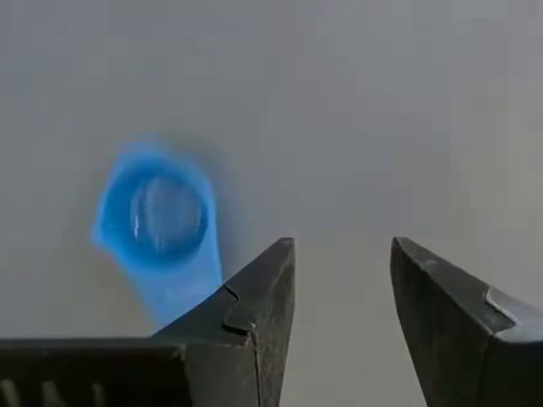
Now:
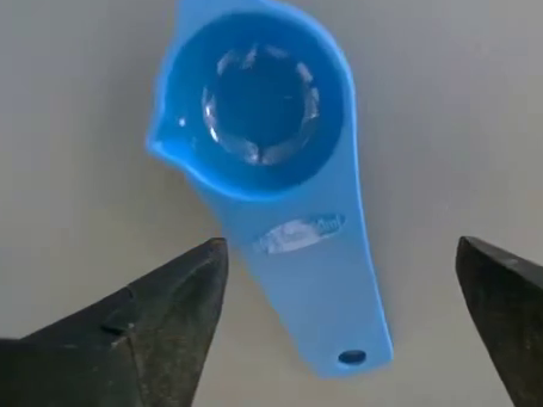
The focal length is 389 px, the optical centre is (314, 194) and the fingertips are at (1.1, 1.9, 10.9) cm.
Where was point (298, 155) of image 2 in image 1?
[181, 243]
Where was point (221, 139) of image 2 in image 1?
[139, 233]
